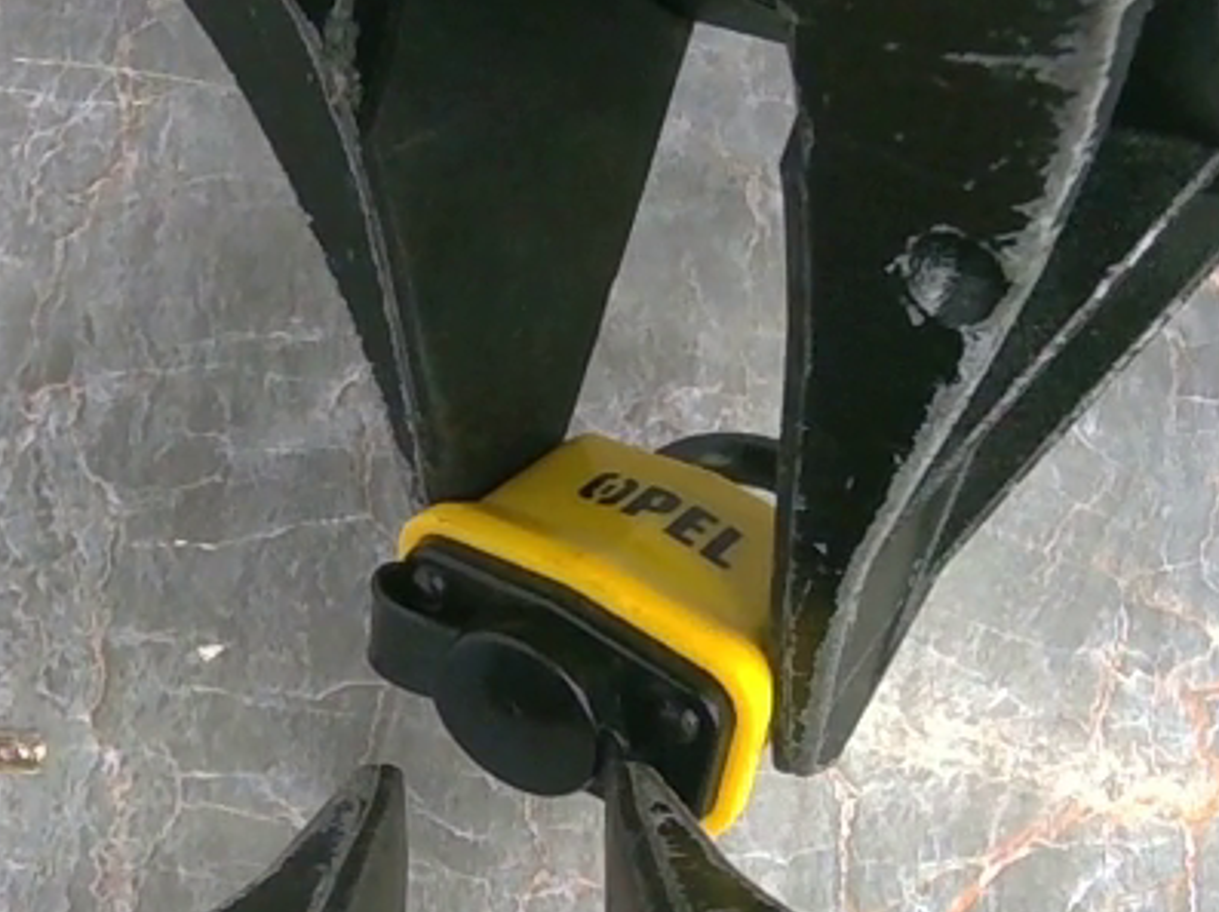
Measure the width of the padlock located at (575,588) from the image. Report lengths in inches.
I'd estimate 1.8 inches.

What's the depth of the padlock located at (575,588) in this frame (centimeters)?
14.8 centimeters.

